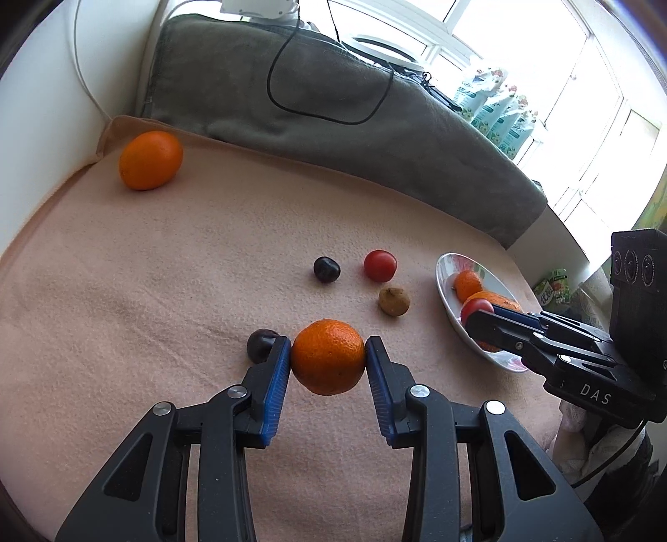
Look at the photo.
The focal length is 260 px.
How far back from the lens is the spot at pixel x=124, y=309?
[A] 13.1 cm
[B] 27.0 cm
[A] 13.1 cm
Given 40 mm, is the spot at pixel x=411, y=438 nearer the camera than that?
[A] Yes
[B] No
[B] No
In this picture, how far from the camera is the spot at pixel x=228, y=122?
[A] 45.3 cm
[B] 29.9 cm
[B] 29.9 cm
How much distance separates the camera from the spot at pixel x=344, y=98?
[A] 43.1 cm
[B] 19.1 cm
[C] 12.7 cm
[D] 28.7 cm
[D] 28.7 cm
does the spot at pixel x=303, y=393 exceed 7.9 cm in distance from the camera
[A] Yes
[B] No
[A] Yes
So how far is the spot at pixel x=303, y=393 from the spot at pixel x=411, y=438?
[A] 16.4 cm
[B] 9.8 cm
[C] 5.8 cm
[B] 9.8 cm
